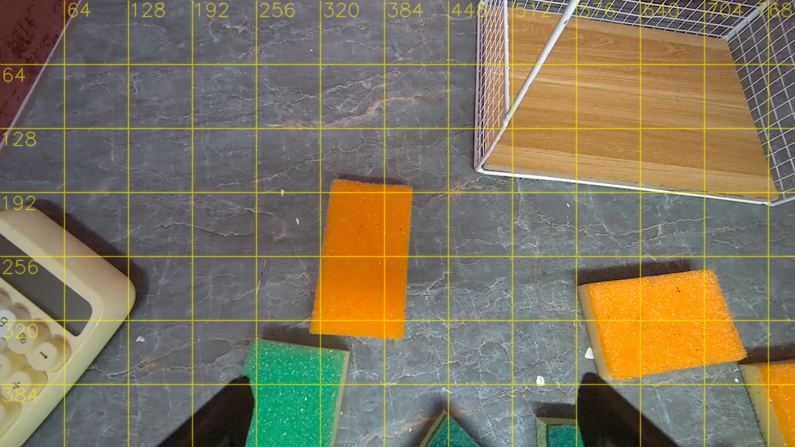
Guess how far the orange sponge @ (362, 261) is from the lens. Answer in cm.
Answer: 26.3
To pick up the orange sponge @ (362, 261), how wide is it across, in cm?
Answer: 6.8
